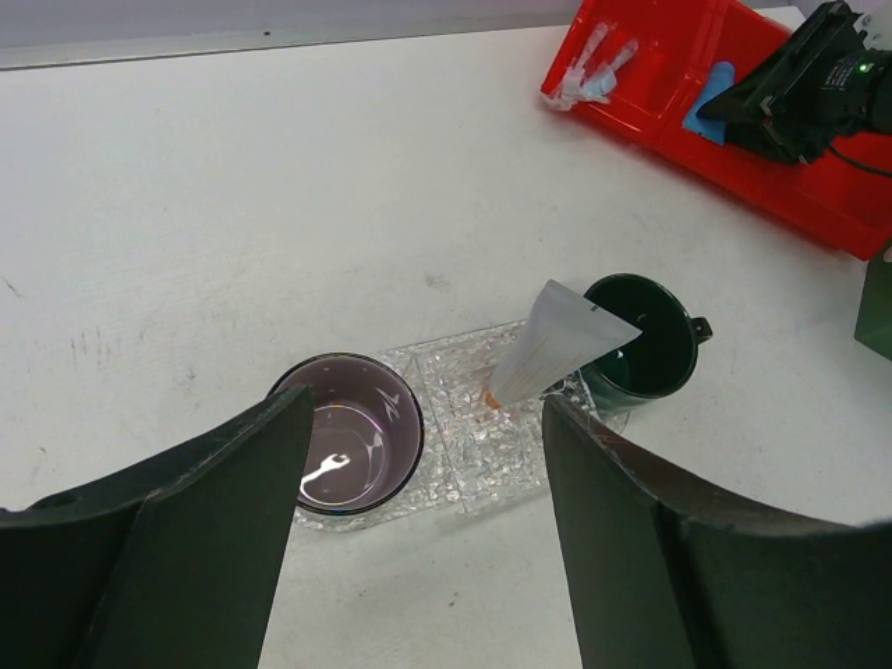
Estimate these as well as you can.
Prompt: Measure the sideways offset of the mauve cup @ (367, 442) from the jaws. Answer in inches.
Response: left by 1.9 inches

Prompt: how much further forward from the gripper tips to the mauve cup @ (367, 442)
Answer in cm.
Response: 10.0 centimetres

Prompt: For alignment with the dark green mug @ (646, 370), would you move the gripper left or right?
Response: right

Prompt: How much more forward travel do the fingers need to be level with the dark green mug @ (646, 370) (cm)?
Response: 16.5 centimetres

